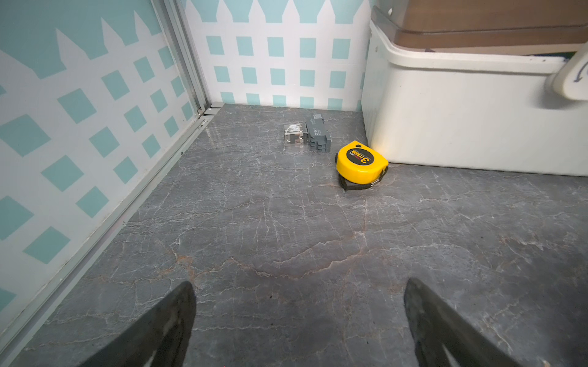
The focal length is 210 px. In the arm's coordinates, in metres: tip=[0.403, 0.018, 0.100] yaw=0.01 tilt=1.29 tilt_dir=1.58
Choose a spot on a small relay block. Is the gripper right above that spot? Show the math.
Small relay block: at (303, 134)
Where the gripper would land: (297, 340)
Error right in the picture ≈ 0.011 m
Error up in the picture ≈ 0.234 m
Picture right, in the arm's axes = (cos(yaw), sin(yaw)) = (cos(0.01), sin(0.01)) = (1.000, 0.010)
Picture up, in the arm's axes = (-sin(yaw), cos(yaw)) = (-0.010, 1.000)
Move = error right × picture right + error up × picture up = 0.011 × (1.000, 0.010) + 0.234 × (-0.010, 1.000) = (0.009, 0.234) m
Goal = tip + move = (0.403, 0.018) + (0.009, 0.234) = (0.412, 0.252) m
Length of the move = √(0.009² + 0.234²) = 0.234 m
Lined up (within 0.02 m)? 0.234 ≥ 0.02, so no
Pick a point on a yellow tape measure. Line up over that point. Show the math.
Yellow tape measure: at (360, 162)
Where the gripper would land: (297, 340)
Error right in the picture ≈ 0.080 m
Error up in the picture ≈ 0.161 m
Picture right, in the arm's axes = (cos(yaw), sin(yaw)) = (cos(0.01), sin(0.01)) = (1.000, 0.010)
Picture up, in the arm's axes = (-sin(yaw), cos(yaw)) = (-0.010, 1.000)
Move = error right × picture right + error up × picture up = 0.080 × (1.000, 0.010) + 0.161 × (-0.010, 1.000) = (0.078, 0.162) m
Goal = tip + move = (0.403, 0.018) + (0.078, 0.162) = (0.481, 0.180) m
Length of the move = √(0.078² + 0.162²) = 0.180 m
Lined up before moving (within 0.02 m)? 0.180 ≥ 0.02, so no
